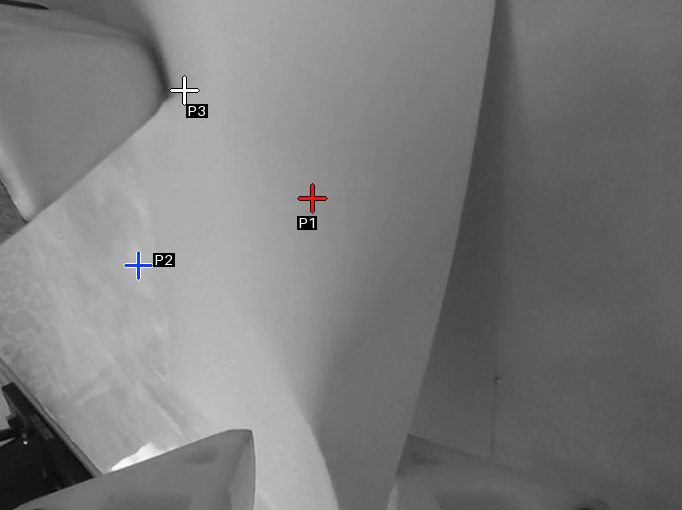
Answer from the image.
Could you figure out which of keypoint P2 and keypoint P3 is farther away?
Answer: keypoint P2
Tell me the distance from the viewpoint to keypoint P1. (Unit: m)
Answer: 0.096
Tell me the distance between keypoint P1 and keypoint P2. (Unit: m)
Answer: 0.092
